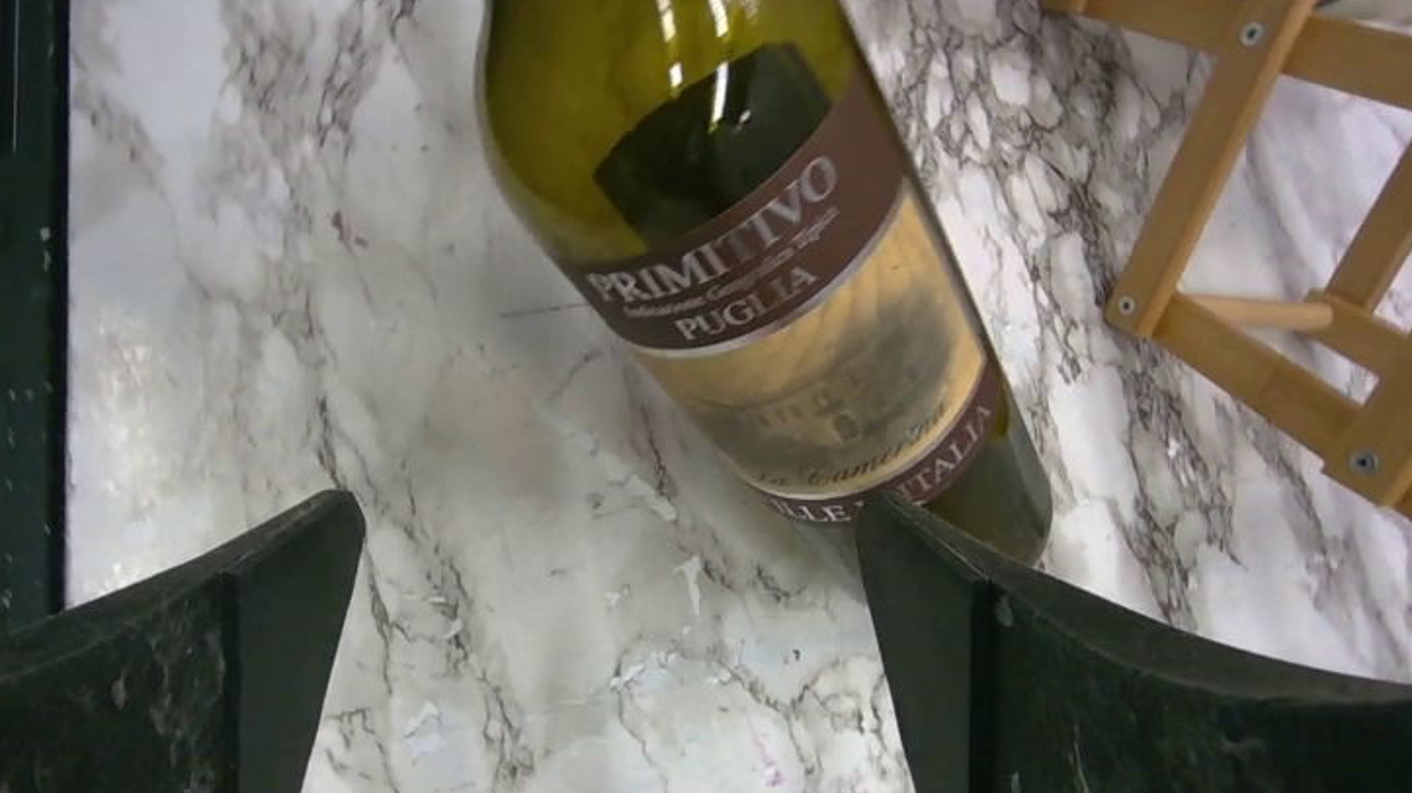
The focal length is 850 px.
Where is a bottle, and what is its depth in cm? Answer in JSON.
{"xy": [696, 151], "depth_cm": 14.2}
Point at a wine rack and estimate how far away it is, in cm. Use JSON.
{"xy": [1381, 444], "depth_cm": 25.9}
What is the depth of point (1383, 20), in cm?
35.7
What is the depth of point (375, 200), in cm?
27.1
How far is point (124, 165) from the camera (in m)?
0.25
